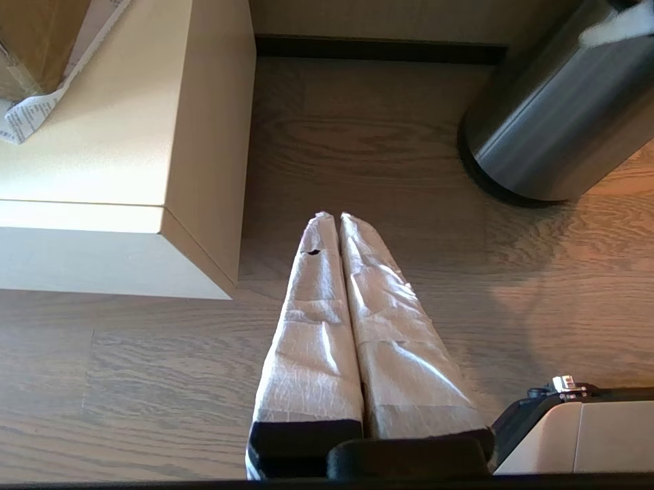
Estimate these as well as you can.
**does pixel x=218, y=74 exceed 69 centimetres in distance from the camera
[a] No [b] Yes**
[a]

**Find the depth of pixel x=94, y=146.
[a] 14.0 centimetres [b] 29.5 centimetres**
[b]

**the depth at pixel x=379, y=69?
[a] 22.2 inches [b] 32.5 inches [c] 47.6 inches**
[b]

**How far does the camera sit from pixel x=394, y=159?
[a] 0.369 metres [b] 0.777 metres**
[b]

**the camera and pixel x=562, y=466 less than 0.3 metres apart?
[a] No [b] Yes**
[a]

